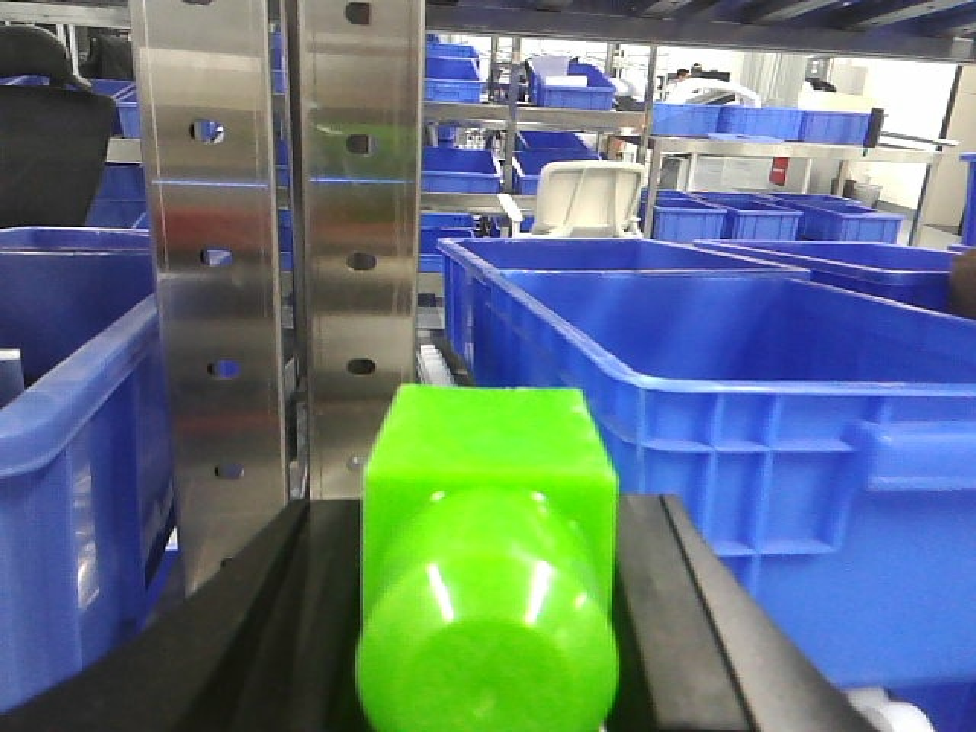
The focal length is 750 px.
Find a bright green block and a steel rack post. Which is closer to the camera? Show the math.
Bright green block: at (488, 565), depth ~ 7.9 cm
Steel rack post: at (269, 244), depth ~ 29.9 cm
Comparison: 7.9 < 29.9
Answer: bright green block
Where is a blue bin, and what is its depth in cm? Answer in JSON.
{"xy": [719, 366], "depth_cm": 78.3}
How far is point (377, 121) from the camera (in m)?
0.29
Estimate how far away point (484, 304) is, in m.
0.71
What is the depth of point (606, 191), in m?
2.65
